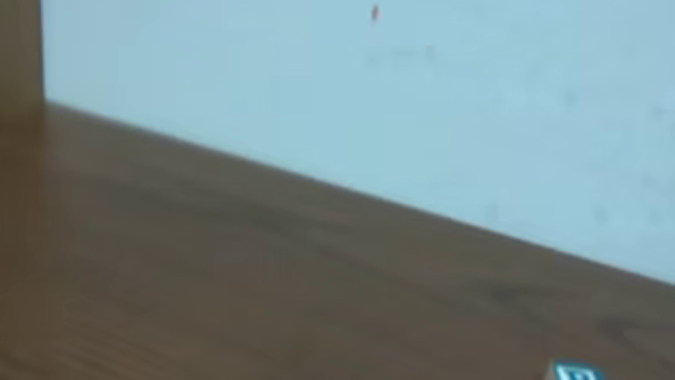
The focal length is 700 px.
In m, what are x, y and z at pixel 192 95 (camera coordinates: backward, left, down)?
(-0.699, 0.145, -0.094)

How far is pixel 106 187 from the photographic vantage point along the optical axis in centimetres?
60.5

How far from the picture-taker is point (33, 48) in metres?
0.728

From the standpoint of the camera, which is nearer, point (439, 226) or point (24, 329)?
point (24, 329)

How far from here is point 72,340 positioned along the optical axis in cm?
42.2

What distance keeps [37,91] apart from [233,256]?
0.358 m

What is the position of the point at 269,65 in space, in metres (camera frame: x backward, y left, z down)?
(-0.661, 0.064, -0.116)

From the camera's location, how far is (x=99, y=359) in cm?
41.0

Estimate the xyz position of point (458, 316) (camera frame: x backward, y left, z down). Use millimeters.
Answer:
(-511, -88, 93)

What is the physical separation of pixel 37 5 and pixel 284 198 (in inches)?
13.15

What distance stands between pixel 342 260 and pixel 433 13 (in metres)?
0.221

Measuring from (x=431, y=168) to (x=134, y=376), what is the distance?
0.343 metres

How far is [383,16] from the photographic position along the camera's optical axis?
0.610m

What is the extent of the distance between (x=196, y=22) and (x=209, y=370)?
37.3 centimetres

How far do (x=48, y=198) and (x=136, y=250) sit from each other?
10.8 centimetres

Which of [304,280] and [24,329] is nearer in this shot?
[24,329]

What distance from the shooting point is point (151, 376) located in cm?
40.4

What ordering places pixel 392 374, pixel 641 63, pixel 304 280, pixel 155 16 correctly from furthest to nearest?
1. pixel 155 16
2. pixel 641 63
3. pixel 304 280
4. pixel 392 374

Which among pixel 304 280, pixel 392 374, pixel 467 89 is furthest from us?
pixel 467 89

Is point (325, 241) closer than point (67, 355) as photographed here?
No

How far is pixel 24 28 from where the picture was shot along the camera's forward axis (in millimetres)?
708

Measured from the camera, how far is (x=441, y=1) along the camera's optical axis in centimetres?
59.0

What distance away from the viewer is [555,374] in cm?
41.8
